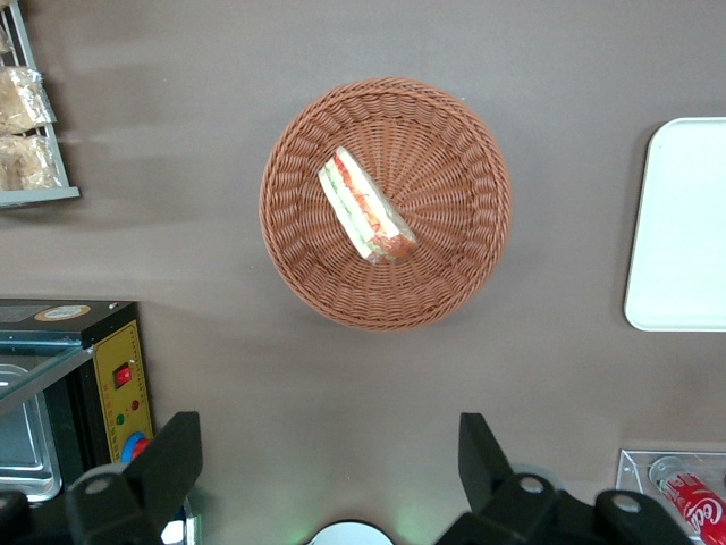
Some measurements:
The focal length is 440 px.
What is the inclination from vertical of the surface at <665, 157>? 90 deg
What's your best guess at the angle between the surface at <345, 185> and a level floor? 47 deg
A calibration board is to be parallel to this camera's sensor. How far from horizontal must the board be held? 15 deg
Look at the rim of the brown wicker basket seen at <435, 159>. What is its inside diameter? 274mm
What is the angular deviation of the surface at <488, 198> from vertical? 26 deg
